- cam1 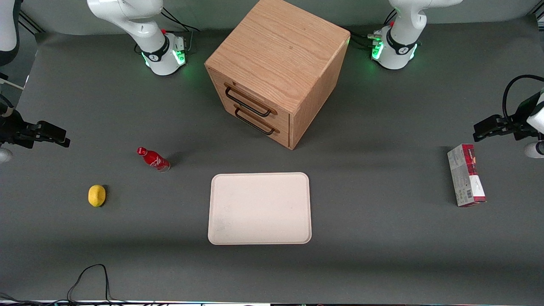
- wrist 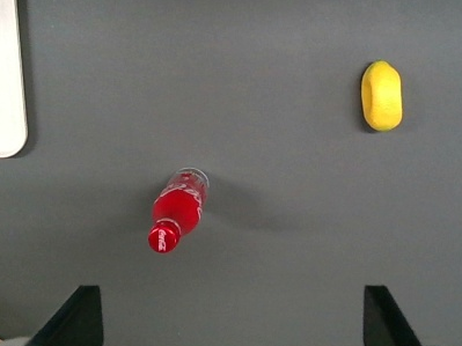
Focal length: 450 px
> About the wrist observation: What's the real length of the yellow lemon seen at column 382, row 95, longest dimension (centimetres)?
I'd say 8.6 centimetres.
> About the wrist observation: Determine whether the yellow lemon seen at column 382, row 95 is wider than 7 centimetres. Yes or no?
no
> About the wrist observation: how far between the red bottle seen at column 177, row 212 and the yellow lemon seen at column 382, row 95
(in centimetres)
Looks like 27.4 centimetres.
